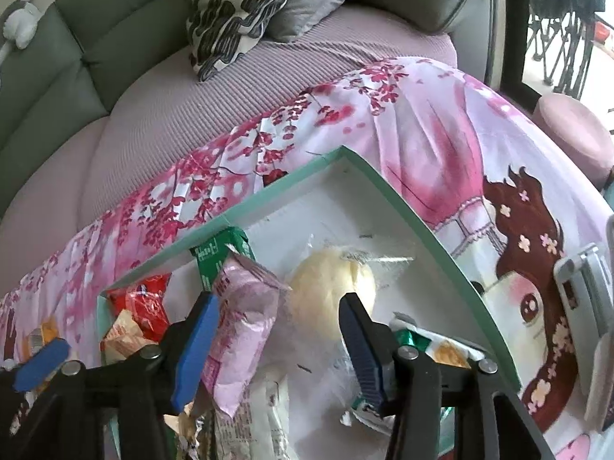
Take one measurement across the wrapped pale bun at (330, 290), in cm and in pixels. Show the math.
Physical span ≈ 5.1 cm
Endpoints: (297, 323), (360, 262)
Span in the image = √((360 - 297)² + (323 - 262)²) = 88 px
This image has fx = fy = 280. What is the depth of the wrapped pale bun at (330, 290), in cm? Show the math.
Distance = focal length × physical span / span in the image = 280 × 5.1 / 88 = 16.2 cm
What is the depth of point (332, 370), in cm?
16.6
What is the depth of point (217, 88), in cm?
41.5
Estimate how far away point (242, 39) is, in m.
0.41
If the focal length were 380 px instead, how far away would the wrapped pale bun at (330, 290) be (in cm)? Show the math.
Distance = focal length × physical span / span in the image = 380 × 5.1 / 88 = 22.0 cm
